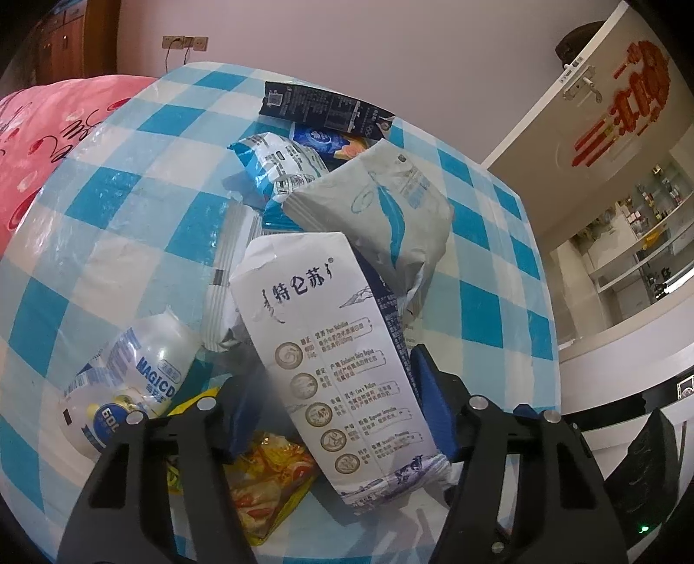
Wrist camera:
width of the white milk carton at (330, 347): 5.3 cm
